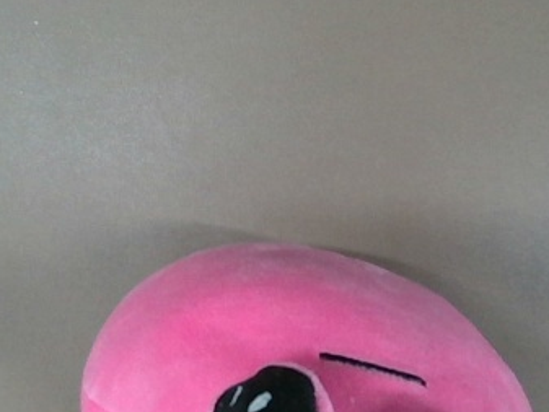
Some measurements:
quick q: point (385, 352) under 5 inches from the cam?

no

Could you tell me how far apart point (38, 124) and point (385, 352) really are? Use a full sentence.

The direct distance between point (38, 124) and point (385, 352) works out to 8.4 inches.

Is point (152, 219) more remote from the camera than point (320, 289)?

yes

In this picture, how far from the camera is point (152, 165)? Use a full sentence.

Relative to the camera, point (152, 165) sits at a depth of 12.4 inches.

If I'm looking through this camera, how far away is point (95, 272)? Use a full sentence.

From the lens, point (95, 272) is about 12.5 inches away.

